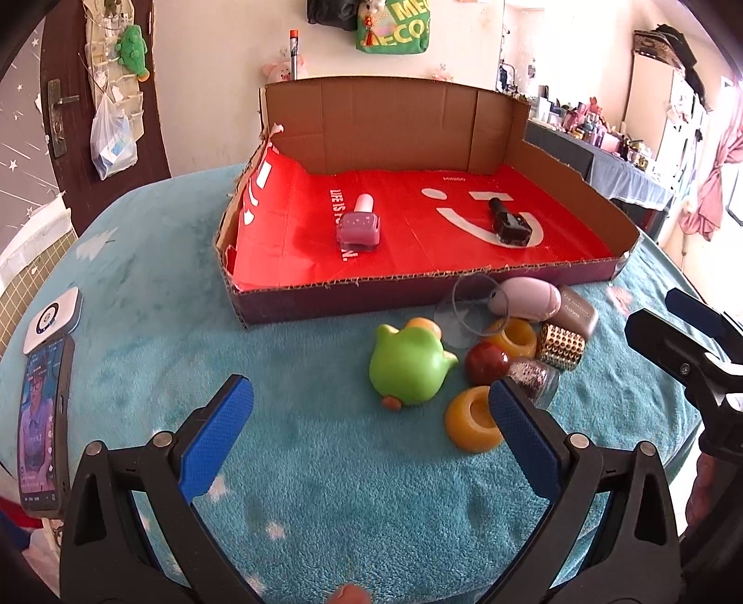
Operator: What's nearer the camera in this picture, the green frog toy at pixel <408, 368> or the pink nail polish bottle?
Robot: The green frog toy
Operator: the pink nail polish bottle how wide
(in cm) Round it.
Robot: 3 cm
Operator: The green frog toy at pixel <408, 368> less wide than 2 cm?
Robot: No
